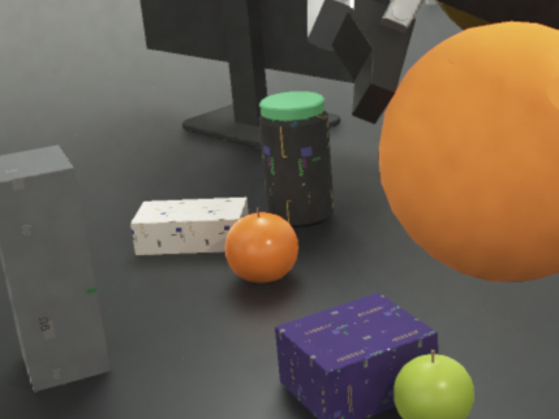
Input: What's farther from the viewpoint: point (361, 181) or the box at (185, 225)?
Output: The farther one is point (361, 181).
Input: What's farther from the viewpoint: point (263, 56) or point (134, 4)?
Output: The farther one is point (134, 4).
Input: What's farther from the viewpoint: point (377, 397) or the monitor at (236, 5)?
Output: The farther one is the monitor at (236, 5).
